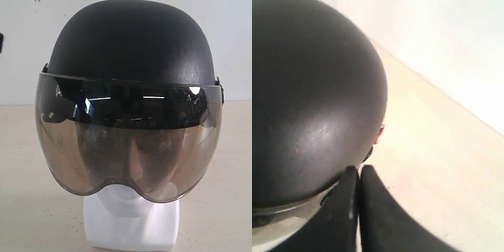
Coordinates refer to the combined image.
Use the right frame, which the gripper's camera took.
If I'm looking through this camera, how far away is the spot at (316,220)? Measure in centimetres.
Approximately 7.4 cm.
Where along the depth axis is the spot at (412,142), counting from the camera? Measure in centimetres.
Maybe 62.5 cm.
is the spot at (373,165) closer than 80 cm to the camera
yes
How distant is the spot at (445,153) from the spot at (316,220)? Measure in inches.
Somewhere around 23.2 in.
